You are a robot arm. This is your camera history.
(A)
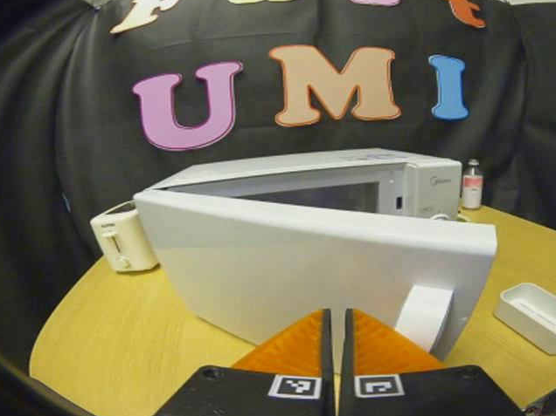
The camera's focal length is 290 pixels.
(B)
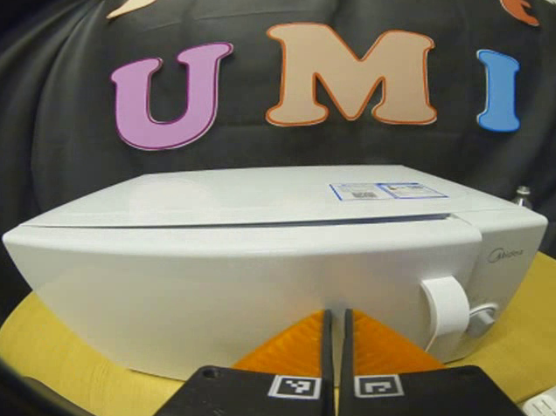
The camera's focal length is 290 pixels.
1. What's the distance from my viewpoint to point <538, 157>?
around 50.1 centimeters
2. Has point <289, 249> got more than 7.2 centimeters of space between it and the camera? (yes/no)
yes
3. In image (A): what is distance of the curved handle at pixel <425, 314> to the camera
around 11.4 centimeters
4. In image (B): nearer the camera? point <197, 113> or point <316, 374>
point <316, 374>
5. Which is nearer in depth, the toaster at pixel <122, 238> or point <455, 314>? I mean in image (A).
point <455, 314>
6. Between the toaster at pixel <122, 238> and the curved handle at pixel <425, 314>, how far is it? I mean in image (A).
around 57.6 centimeters
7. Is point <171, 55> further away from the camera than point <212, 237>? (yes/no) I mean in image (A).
yes
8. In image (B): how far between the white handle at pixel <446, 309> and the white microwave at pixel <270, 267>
around 9.6 centimeters
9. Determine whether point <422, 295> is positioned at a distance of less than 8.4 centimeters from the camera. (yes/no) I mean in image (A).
no
